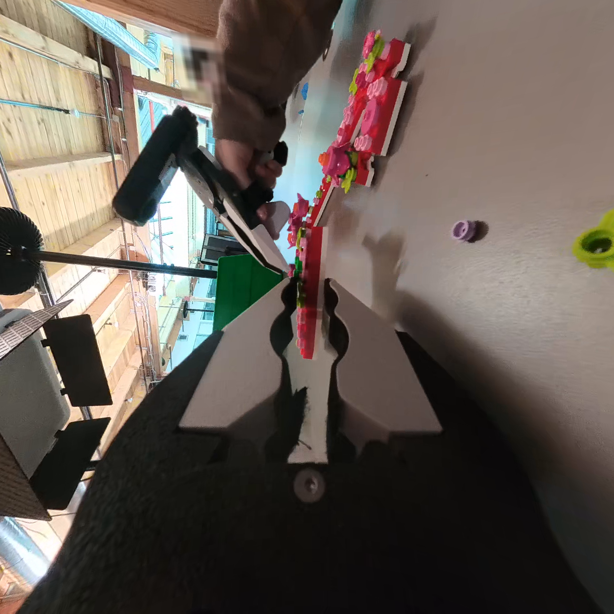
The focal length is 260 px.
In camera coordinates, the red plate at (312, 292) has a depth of 14 cm.
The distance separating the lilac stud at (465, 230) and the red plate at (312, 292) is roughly 8 cm.
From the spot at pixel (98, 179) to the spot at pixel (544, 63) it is 646 cm.
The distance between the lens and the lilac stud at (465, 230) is 9 cm.
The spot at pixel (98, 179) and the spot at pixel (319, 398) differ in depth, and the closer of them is the spot at pixel (319, 398).
